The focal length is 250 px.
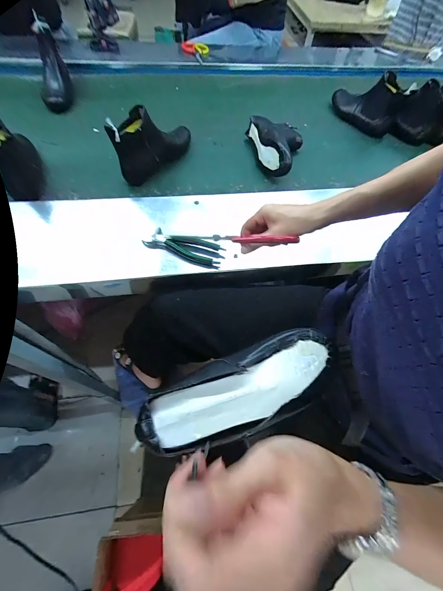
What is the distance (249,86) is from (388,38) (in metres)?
0.768

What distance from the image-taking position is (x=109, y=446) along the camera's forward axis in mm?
1010

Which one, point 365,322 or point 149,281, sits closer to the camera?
point 365,322

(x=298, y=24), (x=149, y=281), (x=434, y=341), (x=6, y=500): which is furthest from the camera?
(x=298, y=24)

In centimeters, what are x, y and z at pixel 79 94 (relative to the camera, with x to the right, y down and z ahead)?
(-51.3, -72.6, 89.1)

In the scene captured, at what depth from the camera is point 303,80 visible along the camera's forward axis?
3.406 ft

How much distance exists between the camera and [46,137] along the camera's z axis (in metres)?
0.736

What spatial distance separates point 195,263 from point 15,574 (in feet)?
4.027

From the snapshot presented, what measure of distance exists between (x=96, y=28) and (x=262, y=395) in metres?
1.462

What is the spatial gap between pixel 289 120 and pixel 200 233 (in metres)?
0.556

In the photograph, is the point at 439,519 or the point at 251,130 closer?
the point at 439,519

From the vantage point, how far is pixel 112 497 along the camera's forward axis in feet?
3.004

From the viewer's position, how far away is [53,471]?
3.106ft

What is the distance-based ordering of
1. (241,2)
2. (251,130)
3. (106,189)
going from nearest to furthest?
(106,189) < (251,130) < (241,2)

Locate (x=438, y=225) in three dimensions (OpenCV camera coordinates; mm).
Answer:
(143, -46, 162)

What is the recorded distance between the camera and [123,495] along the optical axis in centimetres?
91.5

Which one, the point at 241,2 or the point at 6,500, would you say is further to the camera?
the point at 241,2

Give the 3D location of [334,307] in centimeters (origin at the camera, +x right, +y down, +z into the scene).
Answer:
(18.1, 2.0, 39.5)

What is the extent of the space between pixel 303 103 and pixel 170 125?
1.793 ft

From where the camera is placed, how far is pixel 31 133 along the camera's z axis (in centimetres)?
72.7

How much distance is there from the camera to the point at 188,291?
1.621 ft

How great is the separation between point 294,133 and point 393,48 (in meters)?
0.967

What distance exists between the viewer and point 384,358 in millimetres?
223
